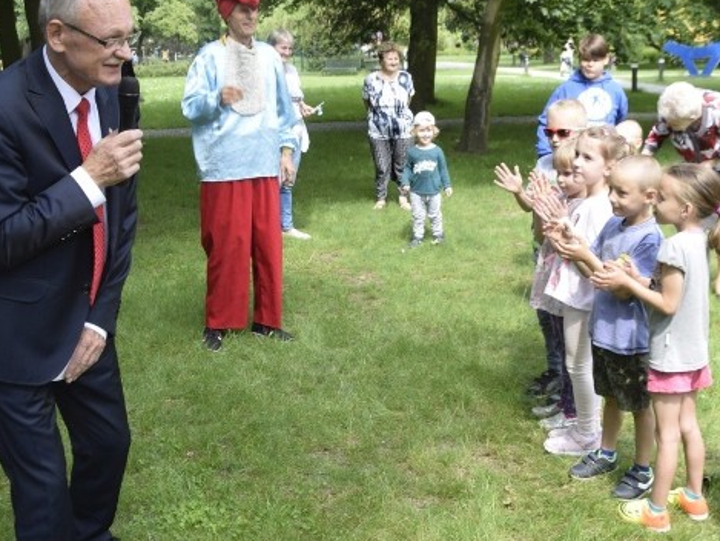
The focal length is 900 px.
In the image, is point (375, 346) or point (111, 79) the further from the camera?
point (375, 346)

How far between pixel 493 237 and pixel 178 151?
9347 mm

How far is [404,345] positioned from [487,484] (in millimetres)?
2021

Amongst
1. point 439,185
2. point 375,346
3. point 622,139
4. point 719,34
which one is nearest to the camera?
point 622,139

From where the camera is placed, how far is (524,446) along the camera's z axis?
15.7ft

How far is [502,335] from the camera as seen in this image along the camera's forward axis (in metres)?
6.45

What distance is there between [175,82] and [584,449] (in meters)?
45.5

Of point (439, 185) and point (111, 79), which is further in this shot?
point (439, 185)

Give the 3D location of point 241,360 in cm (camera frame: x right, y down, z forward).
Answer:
(-79, 60, 610)

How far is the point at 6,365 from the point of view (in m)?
2.87

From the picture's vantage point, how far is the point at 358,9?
2177cm

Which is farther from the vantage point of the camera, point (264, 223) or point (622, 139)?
point (264, 223)

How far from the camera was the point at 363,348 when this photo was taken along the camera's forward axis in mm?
6257

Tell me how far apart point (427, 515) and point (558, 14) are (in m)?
9.95

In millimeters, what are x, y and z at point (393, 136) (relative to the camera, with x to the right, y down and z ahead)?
(421, -1660, 11132)

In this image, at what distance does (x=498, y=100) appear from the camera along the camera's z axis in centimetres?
2743

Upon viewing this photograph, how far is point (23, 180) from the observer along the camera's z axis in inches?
108

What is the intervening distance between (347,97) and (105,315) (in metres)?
27.9

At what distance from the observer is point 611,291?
3799mm

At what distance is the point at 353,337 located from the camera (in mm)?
6494

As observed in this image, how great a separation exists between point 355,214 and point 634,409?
7.10 metres

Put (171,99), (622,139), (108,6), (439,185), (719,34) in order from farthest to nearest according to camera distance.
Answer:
(171,99) → (719,34) → (439,185) → (622,139) → (108,6)

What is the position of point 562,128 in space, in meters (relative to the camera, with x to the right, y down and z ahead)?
(1.18, -0.82, 5.19)
